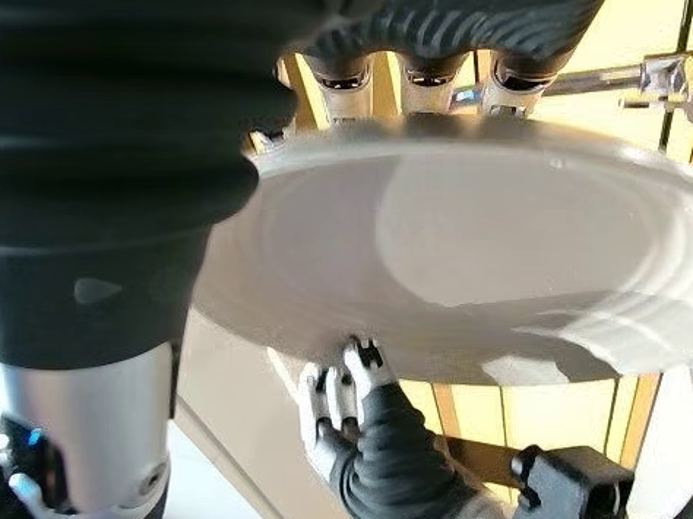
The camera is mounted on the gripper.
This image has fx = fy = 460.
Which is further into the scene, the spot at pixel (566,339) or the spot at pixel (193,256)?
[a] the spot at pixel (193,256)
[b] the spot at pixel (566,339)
b
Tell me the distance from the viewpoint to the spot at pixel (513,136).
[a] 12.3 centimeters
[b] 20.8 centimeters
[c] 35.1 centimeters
a
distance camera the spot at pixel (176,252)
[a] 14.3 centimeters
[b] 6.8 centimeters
b
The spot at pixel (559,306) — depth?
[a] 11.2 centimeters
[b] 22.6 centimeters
b
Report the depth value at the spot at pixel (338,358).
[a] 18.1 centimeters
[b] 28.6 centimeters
b
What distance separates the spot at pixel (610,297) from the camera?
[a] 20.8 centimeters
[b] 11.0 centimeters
a
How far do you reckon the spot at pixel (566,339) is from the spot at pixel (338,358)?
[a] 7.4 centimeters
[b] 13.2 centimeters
b
